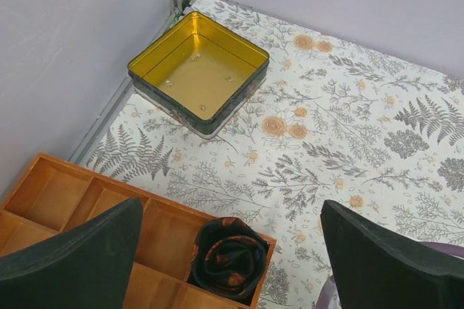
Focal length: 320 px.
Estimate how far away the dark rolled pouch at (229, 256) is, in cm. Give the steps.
Actual span ≈ 8.8 cm
Edges: (194, 245), (266, 269)
Span in the image = sqrt((266 - 194)^2 + (269 - 245)^2) = 76 px
Distance from the camera = focal length * actual span / span in the image = 320 * 8.8 / 76 = 37.1 cm
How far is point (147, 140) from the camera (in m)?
0.502
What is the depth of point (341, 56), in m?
0.595
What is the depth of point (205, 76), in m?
0.557
